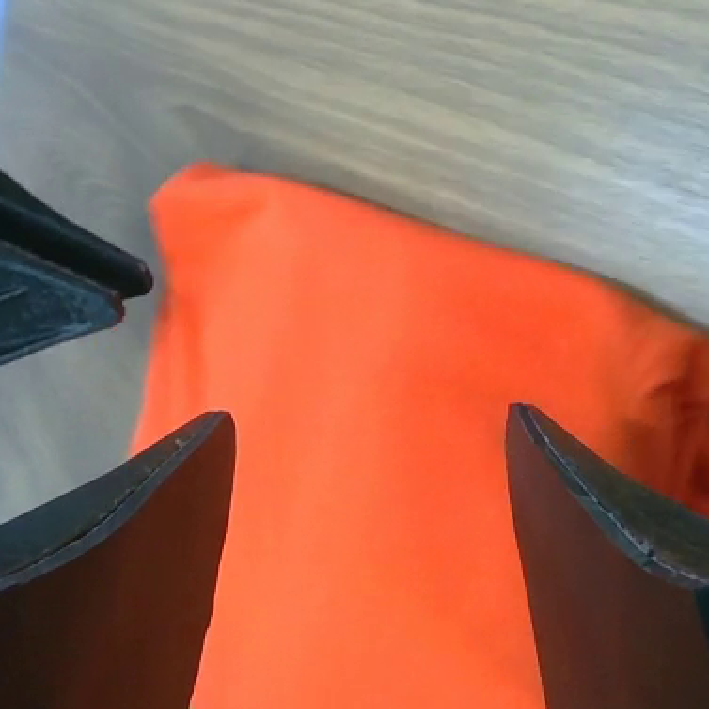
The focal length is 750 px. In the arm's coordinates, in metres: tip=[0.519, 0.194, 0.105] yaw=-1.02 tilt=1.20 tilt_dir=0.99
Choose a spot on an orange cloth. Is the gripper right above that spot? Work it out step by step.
Orange cloth: at (367, 341)
Going straight down, the gripper lands at: (571, 423)
Gap right in the image ≈ -0.064 m
Gap up in the image ≈ 0.026 m
Image right, in the arm's axes = (cos(yaw), sin(yaw)) = (cos(-1.02), sin(-1.02)) = (0.523, -0.852)
Image up, in the arm's axes = (-sin(yaw), cos(yaw)) = (0.852, 0.523)
Move = gap right × image right + gap up × image up = -0.064 × (0.523, -0.852) + 0.026 × (0.852, 0.523) = (-0.011, 0.068) m
Goal = tip + move = (0.519, 0.194) + (-0.011, 0.068) = (0.508, 0.262) m
Distance to move = √((-0.011)² + 0.068²) = 0.069 m
Lined up (within 0.02 m)? 0.069 ≥ 0.02, so no
